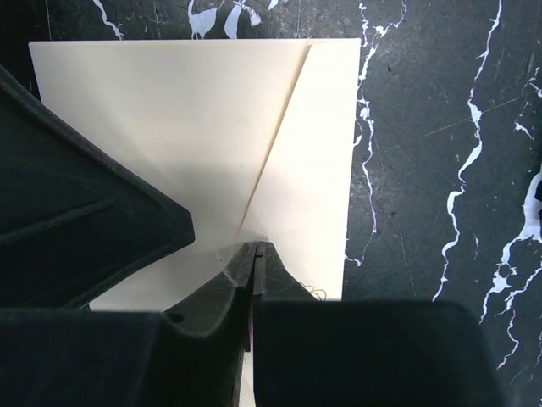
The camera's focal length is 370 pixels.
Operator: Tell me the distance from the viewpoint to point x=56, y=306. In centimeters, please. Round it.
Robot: 9 centimeters
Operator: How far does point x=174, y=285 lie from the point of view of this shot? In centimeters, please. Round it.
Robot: 16 centimeters
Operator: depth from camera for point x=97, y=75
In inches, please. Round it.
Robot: 5 inches
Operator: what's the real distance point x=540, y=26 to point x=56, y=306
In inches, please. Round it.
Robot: 7 inches
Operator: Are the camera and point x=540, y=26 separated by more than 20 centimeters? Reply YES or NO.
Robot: NO
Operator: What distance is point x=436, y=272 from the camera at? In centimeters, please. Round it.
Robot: 17 centimeters
